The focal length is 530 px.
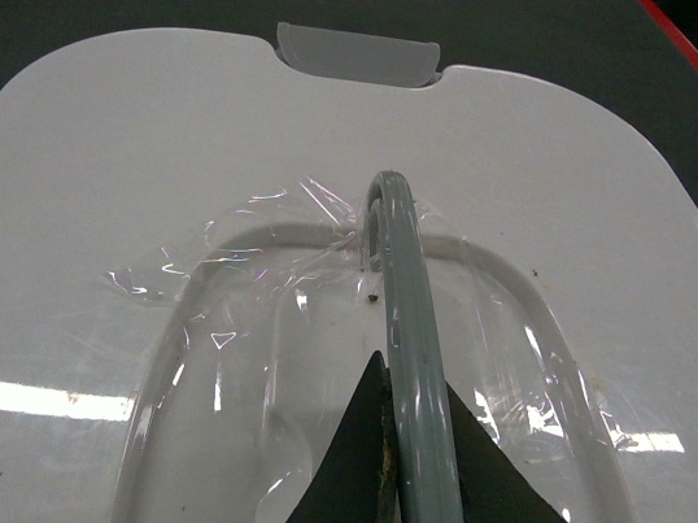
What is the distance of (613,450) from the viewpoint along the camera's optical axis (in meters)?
0.114

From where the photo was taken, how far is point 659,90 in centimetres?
60.8

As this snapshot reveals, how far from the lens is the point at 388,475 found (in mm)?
67

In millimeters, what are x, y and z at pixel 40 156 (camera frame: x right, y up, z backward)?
(-88, 30, -149)

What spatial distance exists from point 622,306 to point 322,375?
8.5cm

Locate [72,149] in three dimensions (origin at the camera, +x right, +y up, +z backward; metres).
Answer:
(-0.081, 0.033, -0.152)

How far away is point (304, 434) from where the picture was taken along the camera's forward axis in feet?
0.363

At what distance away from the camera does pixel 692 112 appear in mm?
564

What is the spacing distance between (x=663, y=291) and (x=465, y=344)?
66mm

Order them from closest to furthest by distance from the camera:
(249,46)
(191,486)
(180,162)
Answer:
(191,486) → (180,162) → (249,46)

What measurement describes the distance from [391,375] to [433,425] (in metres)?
0.010

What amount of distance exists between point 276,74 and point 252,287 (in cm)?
8.9

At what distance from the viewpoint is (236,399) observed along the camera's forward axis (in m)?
0.113

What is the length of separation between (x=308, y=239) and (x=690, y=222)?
0.422 ft

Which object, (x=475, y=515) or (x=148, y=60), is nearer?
(x=475, y=515)

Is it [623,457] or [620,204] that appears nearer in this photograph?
[623,457]

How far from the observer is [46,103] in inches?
6.39

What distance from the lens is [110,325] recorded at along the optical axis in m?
0.118

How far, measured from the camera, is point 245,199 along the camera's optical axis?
0.148 meters

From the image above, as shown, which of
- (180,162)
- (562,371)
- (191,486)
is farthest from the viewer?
(180,162)

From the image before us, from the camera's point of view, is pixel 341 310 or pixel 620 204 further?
pixel 620 204

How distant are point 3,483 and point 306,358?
0.062 metres

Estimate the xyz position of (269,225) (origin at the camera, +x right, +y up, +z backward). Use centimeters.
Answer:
(-2.2, 1.0, -14.3)
